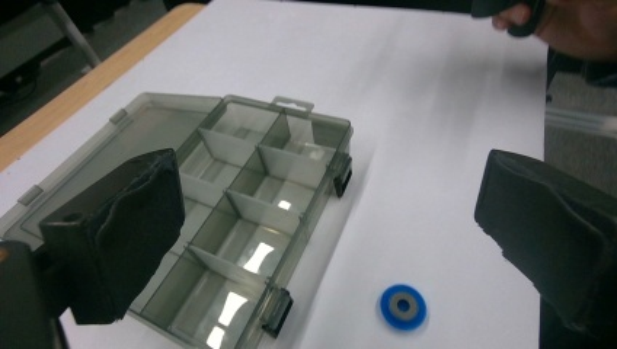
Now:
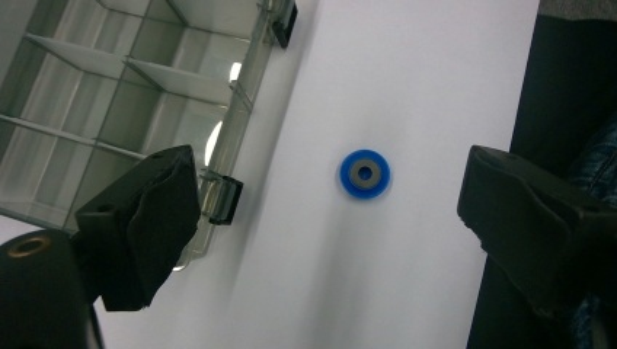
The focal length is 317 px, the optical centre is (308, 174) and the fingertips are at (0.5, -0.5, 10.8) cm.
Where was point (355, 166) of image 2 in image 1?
[394, 298]
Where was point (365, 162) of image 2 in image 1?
[404, 295]
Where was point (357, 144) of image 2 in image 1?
[396, 279]
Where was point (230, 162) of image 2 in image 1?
[287, 277]
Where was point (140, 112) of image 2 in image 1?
[220, 231]
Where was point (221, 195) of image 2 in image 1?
[277, 305]
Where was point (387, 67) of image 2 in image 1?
[422, 220]
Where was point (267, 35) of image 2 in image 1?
[328, 186]
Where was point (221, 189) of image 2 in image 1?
[278, 300]
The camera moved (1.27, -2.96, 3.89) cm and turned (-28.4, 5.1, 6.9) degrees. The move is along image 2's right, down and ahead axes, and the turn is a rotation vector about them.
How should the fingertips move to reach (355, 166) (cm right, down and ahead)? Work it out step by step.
Same point in image 1: (394, 298)
Lens distortion: small
With the camera's turn undone = (394, 298) rotated by (28.4, -5.1, -6.9) degrees = (364, 126)
Disparity in y = 126 - 166 = -40 px
Pixels from centre = 126 - 174 = -48 px
Depth = (focal length * move down - pixels from centre * move ahead) / disparity = (317 * (-2.96) - (-48) * 3.89) / (-40) = (-938.32 - (-186.72)) / (-40) = -751.6 / (-40) = 18.8 cm
Right of the camera = (x - centre x) * depth / focal length = (355 - 308) * 18.8 / 317 = 2.8 cm
Down from the camera = (y - centre y) * depth / focal length = (166 - 174) * 18.8 / 317 = -0.5 cm
From the fingertips = (right, down, depth) - fingertips = (2.8, -0.5, 18.8) - (0.5, -0.5, 10.8) = (2.3, 0.0, 8.0) cm
Between the fingers? no
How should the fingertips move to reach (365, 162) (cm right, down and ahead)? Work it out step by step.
Same point in image 1: (404, 295)
Lens distortion: small
With the camera's turn undone = (404, 295) rotated by (28.4, -5.1, -6.9) degrees = (373, 122)
Disparity in y = 122 - 162 = -40 px
Pixels from centre = 122 - 174 = -52 px
Depth = (focal length * move down - pixels from centre * move ahead) / disparity = (317 * (-2.96) - (-52) * 3.89) / (-40) = (-938.32 - (-202.28)) / (-40) = -736.04 / (-40) = 18.4 cm
Right of the camera = (x - centre x) * depth / focal length = (365 - 308) * 18.4 / 317 = 3.3 cm
Down from the camera = (y - centre y) * depth / focal length = (162 - 174) * 18.4 / 317 = -0.7 cm
From the fingertips = (right, down, depth) - fingertips = (3.3, -0.7, 18.4) - (0.5, -0.5, 10.8) = (2.8, -0.2, 7.6) cm
Between the fingers? no
